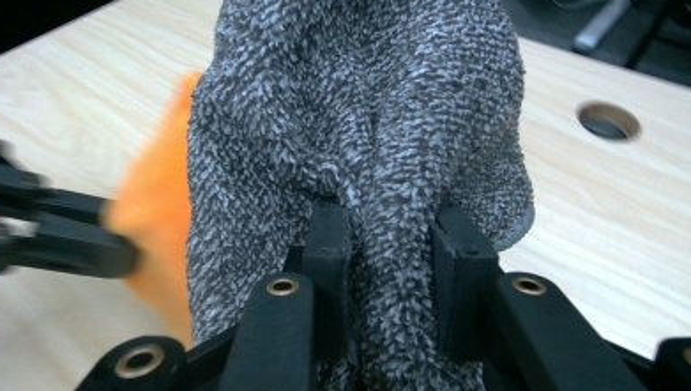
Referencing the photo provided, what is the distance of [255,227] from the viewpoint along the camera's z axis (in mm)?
91

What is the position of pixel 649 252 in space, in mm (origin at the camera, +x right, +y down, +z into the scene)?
(202, 38, 250)

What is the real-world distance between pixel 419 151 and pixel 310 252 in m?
0.034

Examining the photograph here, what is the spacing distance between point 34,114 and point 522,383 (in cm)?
43.6

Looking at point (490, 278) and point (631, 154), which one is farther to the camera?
point (631, 154)

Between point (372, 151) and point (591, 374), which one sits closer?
point (591, 374)

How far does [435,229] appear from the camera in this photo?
0.269 ft

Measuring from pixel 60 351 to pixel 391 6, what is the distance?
10.09 inches

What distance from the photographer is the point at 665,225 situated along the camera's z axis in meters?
0.262

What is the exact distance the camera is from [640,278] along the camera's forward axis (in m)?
0.239

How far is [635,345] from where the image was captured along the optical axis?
214 mm

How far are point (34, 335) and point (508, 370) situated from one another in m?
0.273

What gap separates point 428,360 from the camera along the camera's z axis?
78 mm

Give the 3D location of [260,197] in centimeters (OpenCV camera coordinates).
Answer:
(-2.0, 0.0, 9.2)

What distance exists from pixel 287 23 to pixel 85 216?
0.440ft

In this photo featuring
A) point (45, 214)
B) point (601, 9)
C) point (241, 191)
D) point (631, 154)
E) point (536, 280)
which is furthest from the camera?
point (601, 9)

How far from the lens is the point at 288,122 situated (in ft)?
0.294

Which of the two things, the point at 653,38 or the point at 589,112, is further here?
the point at 653,38

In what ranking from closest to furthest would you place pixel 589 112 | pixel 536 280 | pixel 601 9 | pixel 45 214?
pixel 536 280 < pixel 45 214 < pixel 589 112 < pixel 601 9

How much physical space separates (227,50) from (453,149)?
2.25 inches

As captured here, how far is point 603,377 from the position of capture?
48mm

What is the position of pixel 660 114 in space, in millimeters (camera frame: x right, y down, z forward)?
(275, -71, 331)

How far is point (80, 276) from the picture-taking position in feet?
0.818
